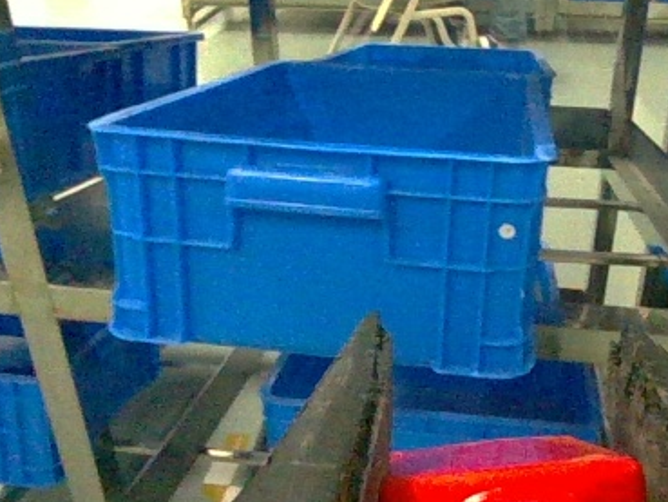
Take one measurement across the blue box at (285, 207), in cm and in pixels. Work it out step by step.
Real size ~ 30.8 cm
Opposite edges: (111, 193), (540, 229)
Apparent size = sqrt((540 - 111)**2 + (229 - 193)**2) = 431 px
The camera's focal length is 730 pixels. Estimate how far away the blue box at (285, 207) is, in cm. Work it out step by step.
Depth = focal length * real size / apparent size = 730 * 30.8 / 431 = 52.2 cm
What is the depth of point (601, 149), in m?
1.276
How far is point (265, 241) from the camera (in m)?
0.511
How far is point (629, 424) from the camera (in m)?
0.088
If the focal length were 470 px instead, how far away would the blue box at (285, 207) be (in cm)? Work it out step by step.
Depth = focal length * real size / apparent size = 470 * 30.8 / 431 = 33.6 cm
